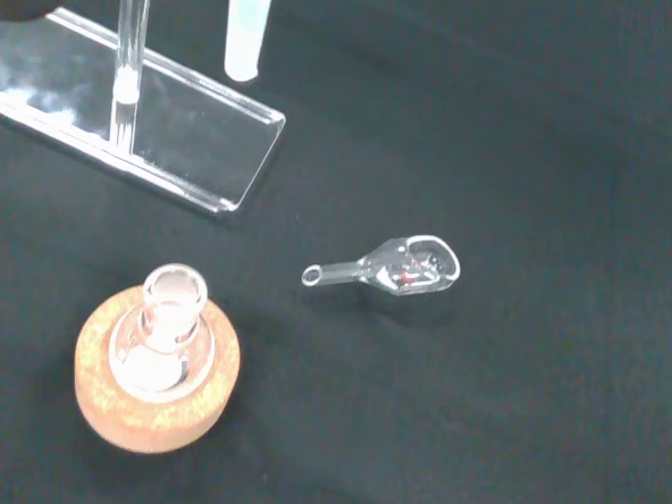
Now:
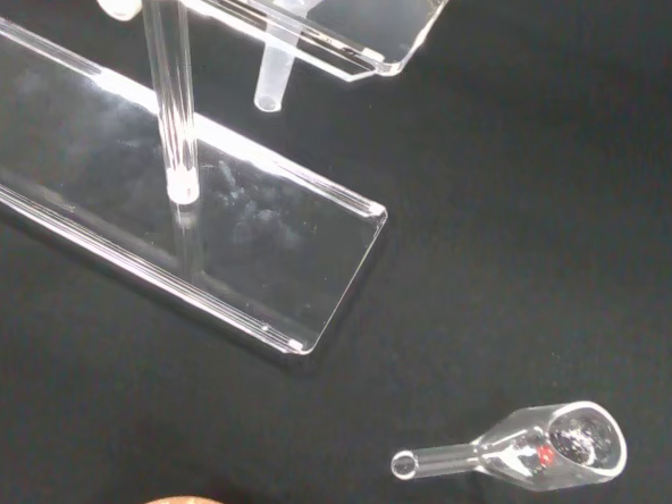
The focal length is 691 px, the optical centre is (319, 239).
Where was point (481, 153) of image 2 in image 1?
[351, 83]
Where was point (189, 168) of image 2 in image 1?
[136, 76]
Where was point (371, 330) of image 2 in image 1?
[279, 198]
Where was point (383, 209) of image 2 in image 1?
[281, 116]
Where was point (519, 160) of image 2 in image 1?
[378, 89]
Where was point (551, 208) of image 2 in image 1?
[402, 122]
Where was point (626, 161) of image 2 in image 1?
[452, 94]
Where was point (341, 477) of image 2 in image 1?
[264, 290]
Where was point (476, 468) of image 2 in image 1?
[360, 278]
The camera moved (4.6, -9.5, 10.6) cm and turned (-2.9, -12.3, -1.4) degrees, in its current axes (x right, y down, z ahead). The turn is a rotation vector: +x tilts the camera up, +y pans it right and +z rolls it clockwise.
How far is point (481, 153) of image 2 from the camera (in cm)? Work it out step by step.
Same point in image 1: (351, 83)
Lens distortion: small
Without the rotation = (351, 83) rotated by (2.9, 12.3, 1.4) degrees = (510, 42)
Parallax in y = 42 − 153 = -111 px
Pixels from centre = 42 − 239 = -197 px
Depth = (focal length × move down − pixels from centre × move ahead) / parallax = (691 × (-9.5) − (-197) × 10.6) / (-111) = (-6564.5 − (-2088.2)) / (-111) = -4476.3 / (-111) = 40.3 cm
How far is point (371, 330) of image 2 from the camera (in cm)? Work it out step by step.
Same point in image 1: (279, 198)
Lens distortion: small
Without the rotation = (279, 198) rotated by (2.9, 12.3, 1.4) degrees = (430, 163)
Parallax in y = 163 − 330 = -167 px
Pixels from centre = 163 − 239 = -76 px
Depth = (focal length × move down − pixels from centre × move ahead) / parallax = (691 × (-9.5) − (-76) × 10.6) / (-167) = (-6564.5 − (-805.6)) / (-167) = -5758.9 / (-167) = 34.5 cm
